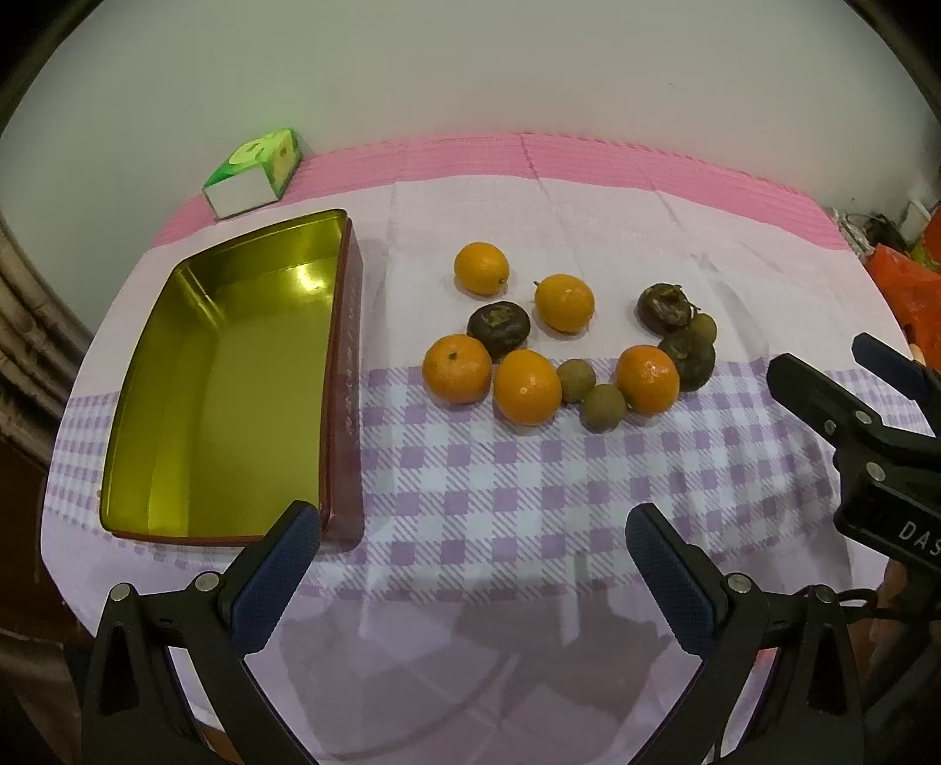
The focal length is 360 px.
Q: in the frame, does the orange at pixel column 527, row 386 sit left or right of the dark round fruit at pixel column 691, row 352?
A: left
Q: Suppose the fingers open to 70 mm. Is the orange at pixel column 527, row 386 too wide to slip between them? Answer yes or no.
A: no
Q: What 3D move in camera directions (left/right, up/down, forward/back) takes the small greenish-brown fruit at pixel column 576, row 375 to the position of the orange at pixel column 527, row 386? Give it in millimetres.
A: left 30, then down 7, then back 14
